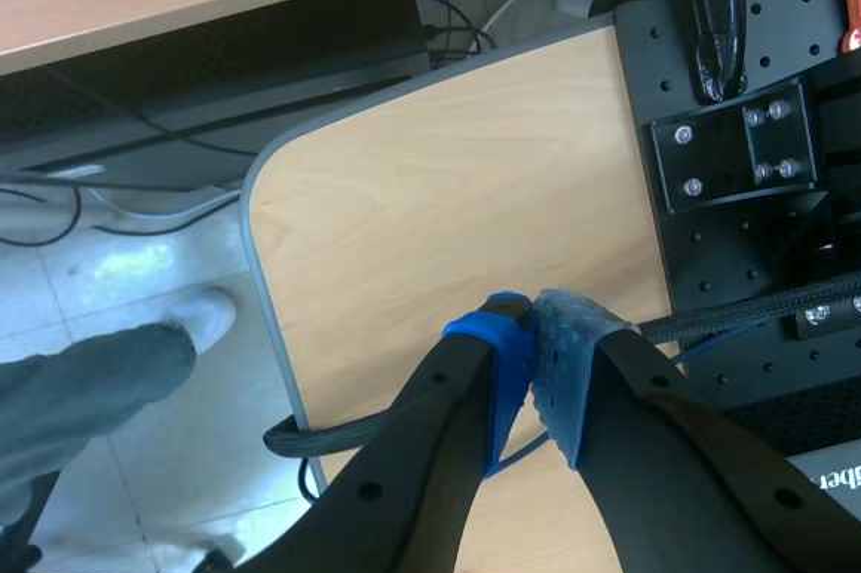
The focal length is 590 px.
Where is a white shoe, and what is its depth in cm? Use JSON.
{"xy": [205, 313], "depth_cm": 103.6}
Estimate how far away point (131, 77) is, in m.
0.47
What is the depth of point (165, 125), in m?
0.53
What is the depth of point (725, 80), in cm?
32.5
